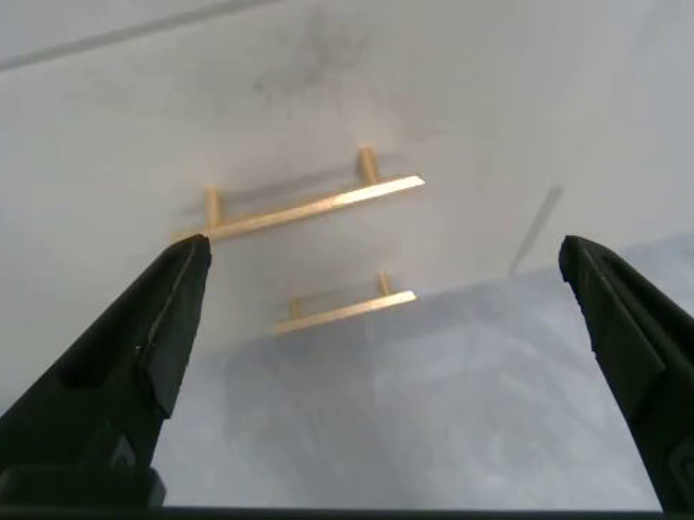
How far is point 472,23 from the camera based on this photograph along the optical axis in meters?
0.238

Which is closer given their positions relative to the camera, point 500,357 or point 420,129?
point 420,129

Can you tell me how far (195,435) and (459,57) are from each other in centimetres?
65.9

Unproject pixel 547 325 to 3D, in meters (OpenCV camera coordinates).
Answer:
(0.293, 0.096, 0.683)

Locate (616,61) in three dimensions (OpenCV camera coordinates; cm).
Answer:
(17.1, -12.6, 29.4)

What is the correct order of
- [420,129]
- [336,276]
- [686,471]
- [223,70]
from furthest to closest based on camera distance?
[336,276], [420,129], [223,70], [686,471]

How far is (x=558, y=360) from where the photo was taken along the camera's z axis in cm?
66.6

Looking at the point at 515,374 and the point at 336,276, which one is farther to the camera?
the point at 515,374

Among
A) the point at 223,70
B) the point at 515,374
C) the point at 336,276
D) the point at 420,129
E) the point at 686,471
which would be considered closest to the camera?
the point at 686,471

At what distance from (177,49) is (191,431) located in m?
0.639

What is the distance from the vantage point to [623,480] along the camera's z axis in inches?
24.09

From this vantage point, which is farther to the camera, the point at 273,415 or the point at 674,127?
the point at 273,415

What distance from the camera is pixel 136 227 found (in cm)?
31.3

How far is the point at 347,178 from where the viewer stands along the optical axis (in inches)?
12.93

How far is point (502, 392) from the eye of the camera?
26.02 inches

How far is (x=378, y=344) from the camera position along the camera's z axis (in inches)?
28.07

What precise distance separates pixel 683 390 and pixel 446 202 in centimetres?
32.7

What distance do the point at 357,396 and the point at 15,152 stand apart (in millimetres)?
558

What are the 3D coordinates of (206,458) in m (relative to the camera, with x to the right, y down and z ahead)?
(-0.209, 0.295, 0.701)

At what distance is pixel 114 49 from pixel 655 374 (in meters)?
0.222

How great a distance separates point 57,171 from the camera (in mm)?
250

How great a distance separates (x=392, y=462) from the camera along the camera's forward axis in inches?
25.84

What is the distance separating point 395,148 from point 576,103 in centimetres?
13.0
